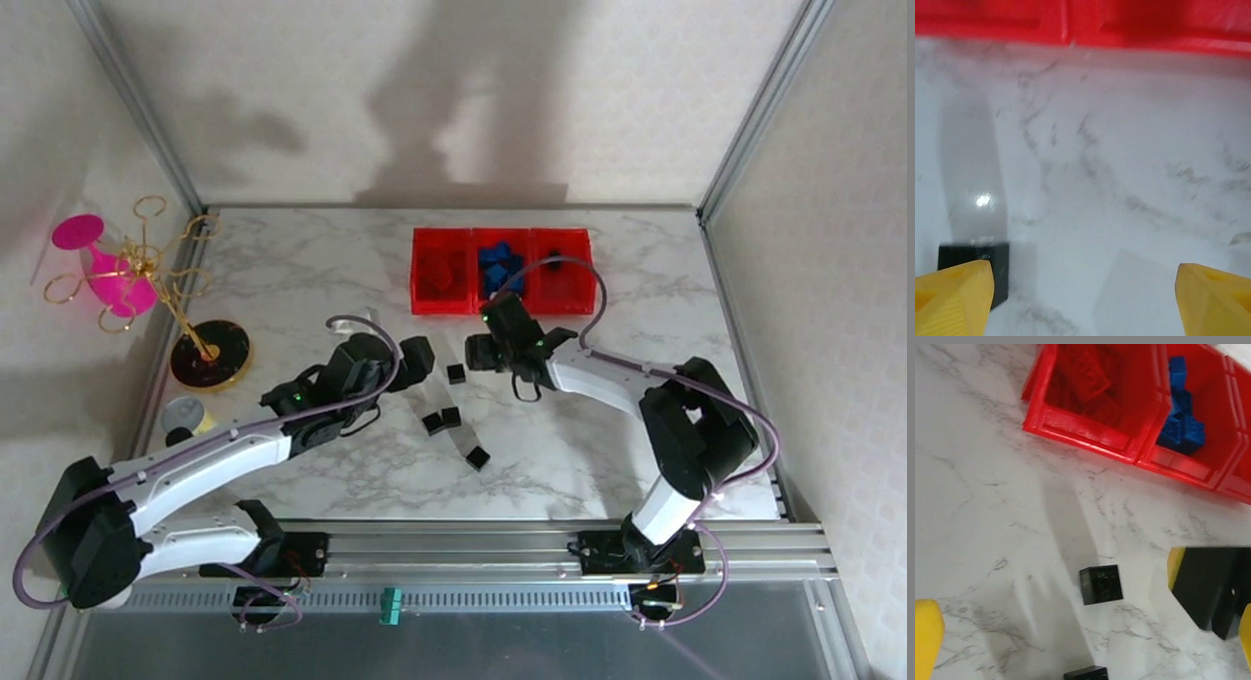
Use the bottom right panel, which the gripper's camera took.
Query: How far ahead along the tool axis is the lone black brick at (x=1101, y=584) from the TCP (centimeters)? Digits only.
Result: 13.2
